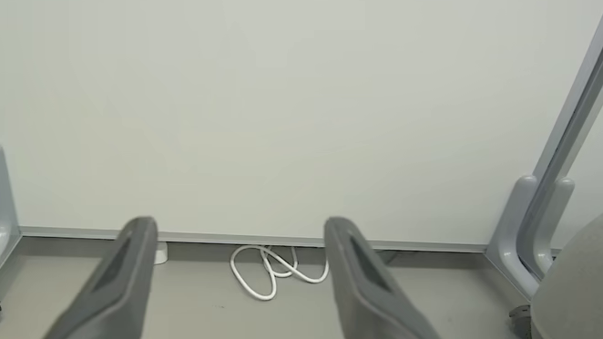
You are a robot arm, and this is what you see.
Looking at the spot at (572,115) and the spot at (98,149), what sits nearer the lens is the spot at (98,149).
The depth of the spot at (485,18) is 717 millimetres.
Along the camera's viewing axis, the spot at (16,179) is 702 millimetres out.
The spot at (546,225) and the spot at (473,32) differ in depth, and the closer of them is the spot at (473,32).
